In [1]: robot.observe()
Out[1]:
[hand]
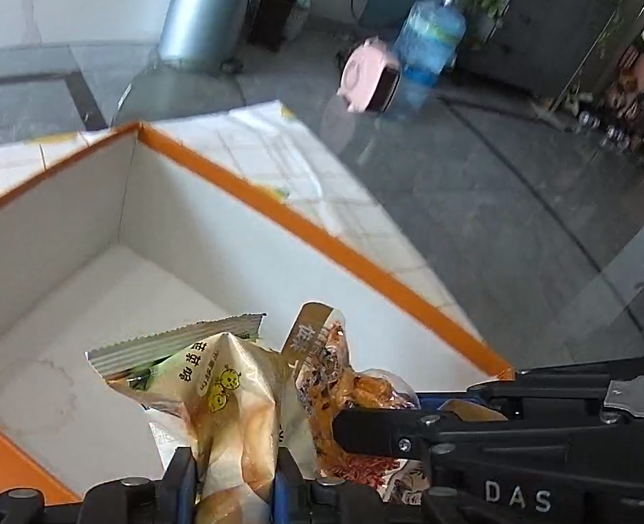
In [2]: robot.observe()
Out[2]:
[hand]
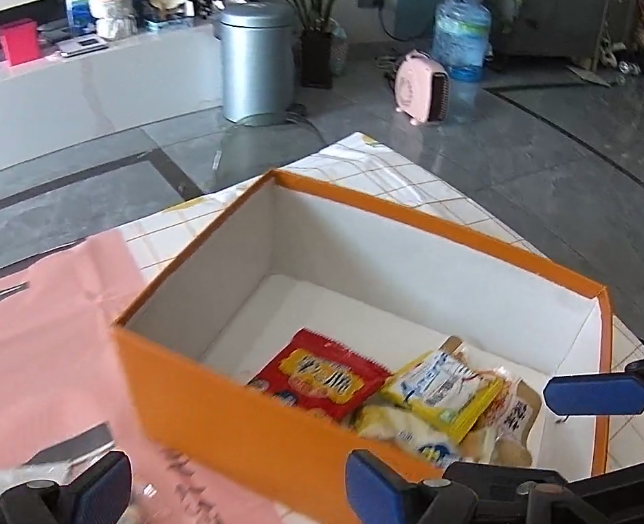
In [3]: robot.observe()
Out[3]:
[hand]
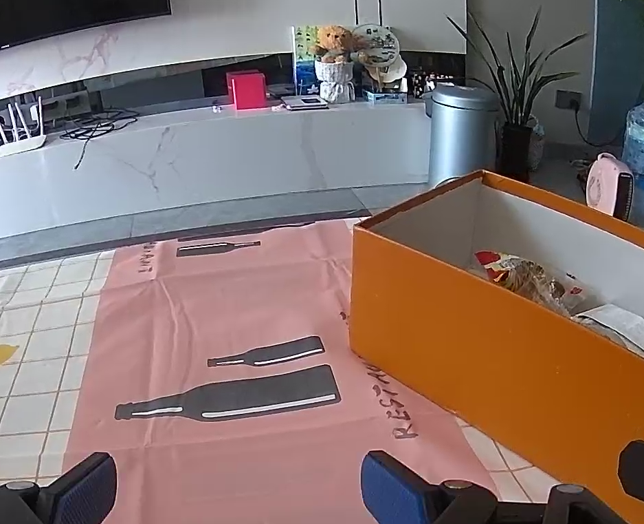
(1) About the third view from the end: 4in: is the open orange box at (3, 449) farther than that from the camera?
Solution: Yes
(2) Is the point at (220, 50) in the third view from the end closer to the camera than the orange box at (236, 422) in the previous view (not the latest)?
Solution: No
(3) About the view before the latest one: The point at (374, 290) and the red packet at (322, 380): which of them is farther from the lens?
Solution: The point at (374, 290)
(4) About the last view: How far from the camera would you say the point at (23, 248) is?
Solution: ~61in
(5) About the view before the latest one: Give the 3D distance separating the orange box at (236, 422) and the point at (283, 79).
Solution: ~61in
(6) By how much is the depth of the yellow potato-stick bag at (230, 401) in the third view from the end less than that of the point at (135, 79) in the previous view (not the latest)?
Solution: 56in
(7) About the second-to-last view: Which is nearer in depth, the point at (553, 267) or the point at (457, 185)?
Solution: The point at (553, 267)
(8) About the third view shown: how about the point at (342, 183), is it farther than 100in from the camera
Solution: No
